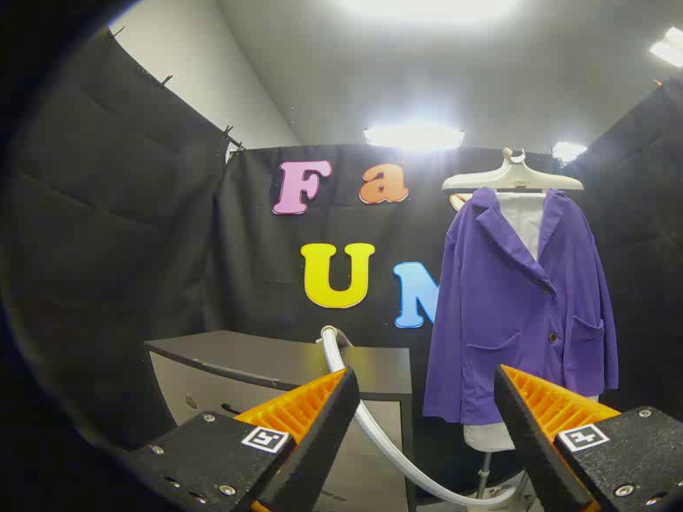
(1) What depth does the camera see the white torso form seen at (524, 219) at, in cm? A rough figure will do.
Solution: Maybe 59 cm.
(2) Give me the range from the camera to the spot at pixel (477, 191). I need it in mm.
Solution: 659 mm, roughly.
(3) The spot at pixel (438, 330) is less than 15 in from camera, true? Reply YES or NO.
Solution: NO
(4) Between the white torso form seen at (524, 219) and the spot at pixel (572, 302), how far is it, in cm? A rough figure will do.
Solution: That's roughly 26 cm.
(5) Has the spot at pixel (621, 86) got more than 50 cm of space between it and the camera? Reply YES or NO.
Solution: YES
